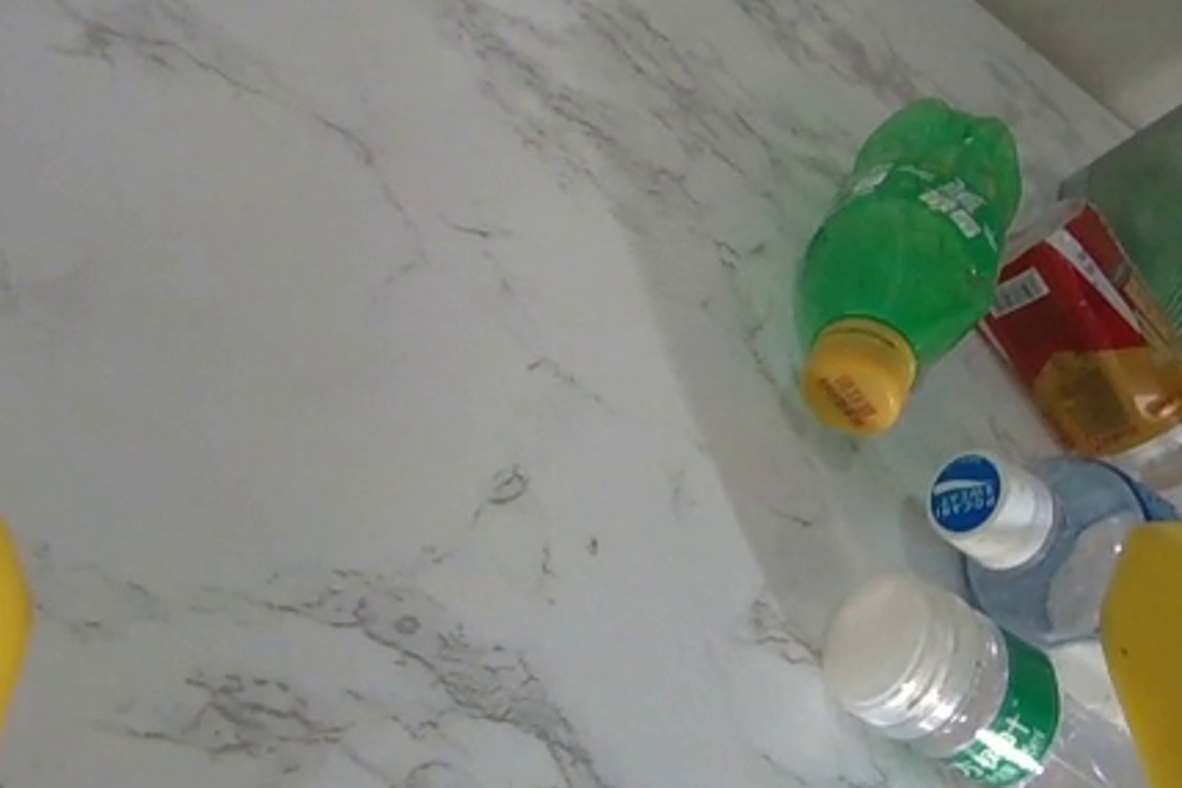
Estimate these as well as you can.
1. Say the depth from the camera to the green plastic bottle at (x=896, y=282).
roughly 34 cm
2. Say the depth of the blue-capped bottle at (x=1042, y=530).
roughly 32 cm
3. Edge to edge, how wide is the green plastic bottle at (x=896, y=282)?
roughly 6 cm
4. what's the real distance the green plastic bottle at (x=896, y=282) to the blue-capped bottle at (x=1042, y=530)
roughly 8 cm
